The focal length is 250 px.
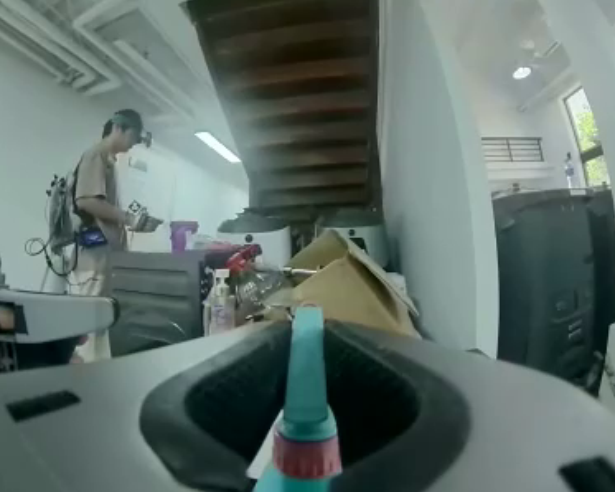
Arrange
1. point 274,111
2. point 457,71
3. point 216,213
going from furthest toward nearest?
point 216,213
point 274,111
point 457,71

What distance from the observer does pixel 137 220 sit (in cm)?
107.7

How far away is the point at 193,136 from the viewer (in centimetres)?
289.0

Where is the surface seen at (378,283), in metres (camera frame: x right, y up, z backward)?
(0.182, -0.099, -0.638)

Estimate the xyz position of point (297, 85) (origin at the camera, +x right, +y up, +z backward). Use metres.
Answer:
(-0.079, 1.199, -1.620)

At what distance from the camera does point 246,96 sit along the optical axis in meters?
1.733

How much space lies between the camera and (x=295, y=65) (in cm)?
152.0

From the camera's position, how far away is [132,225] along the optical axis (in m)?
1.074

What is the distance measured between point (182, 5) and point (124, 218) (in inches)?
52.36

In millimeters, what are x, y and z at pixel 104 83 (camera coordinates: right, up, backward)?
(-1751, 1297, -1479)

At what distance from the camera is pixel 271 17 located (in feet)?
3.942

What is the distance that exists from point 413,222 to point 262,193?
1.646 metres

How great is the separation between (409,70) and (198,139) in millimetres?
2806

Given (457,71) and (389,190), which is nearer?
(457,71)

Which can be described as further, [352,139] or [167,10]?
[352,139]

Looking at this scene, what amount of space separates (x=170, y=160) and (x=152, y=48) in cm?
160.4

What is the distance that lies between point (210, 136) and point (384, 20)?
2254mm

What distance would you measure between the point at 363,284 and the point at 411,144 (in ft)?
3.797

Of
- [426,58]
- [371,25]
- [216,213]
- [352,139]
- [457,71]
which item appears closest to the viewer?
[457,71]

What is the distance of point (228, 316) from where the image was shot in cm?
65.3

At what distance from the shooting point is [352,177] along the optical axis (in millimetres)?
2348

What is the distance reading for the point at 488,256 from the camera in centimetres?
78.1
